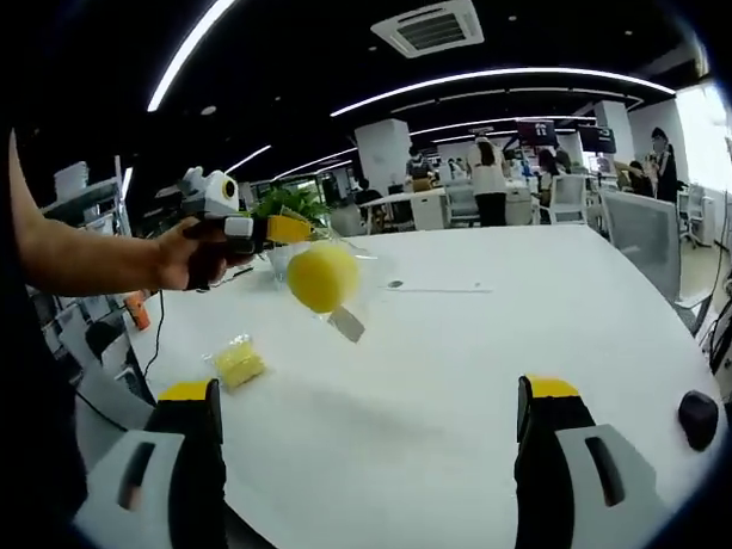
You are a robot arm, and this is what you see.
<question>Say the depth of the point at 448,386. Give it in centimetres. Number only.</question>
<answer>30.9</answer>
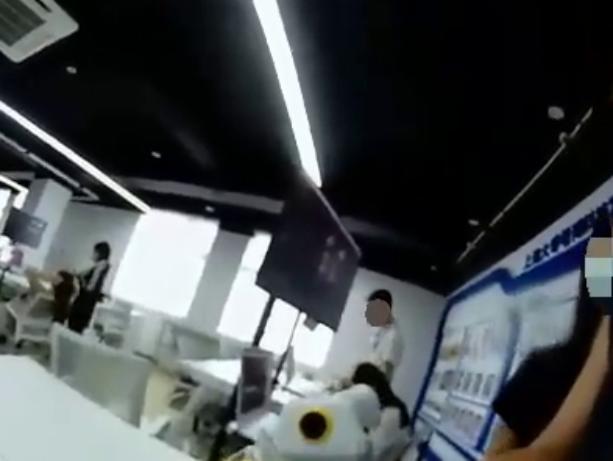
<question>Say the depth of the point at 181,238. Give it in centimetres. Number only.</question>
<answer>515.8</answer>
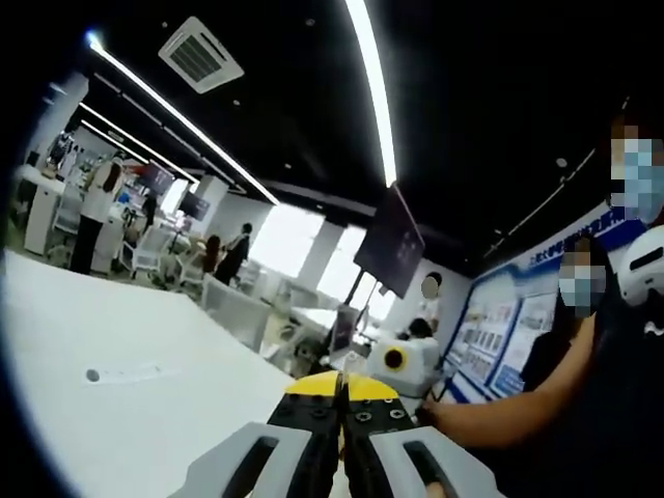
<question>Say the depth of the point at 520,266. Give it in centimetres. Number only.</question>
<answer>217.9</answer>
